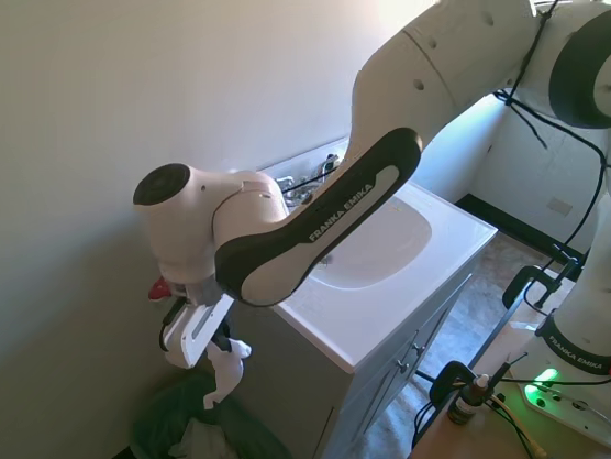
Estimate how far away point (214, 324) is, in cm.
64.6
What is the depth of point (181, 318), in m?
0.581
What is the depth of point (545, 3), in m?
0.459
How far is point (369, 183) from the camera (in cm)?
43.3
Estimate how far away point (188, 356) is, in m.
0.598
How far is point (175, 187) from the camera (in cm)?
48.0
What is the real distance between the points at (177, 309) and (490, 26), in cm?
46.6
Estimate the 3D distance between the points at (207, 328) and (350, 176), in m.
0.322
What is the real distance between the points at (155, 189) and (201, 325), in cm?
21.2
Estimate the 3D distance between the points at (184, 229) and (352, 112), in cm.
22.4
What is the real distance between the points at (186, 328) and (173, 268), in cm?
8.8
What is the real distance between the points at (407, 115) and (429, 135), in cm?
4.1
